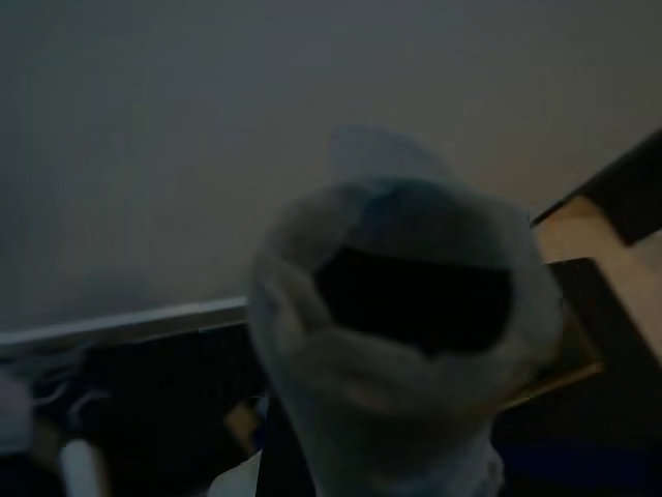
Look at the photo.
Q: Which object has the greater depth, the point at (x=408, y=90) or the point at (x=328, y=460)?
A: The point at (x=408, y=90).
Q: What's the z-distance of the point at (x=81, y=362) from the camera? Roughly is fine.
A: 57 cm.
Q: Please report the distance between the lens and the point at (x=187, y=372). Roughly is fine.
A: 62 cm.
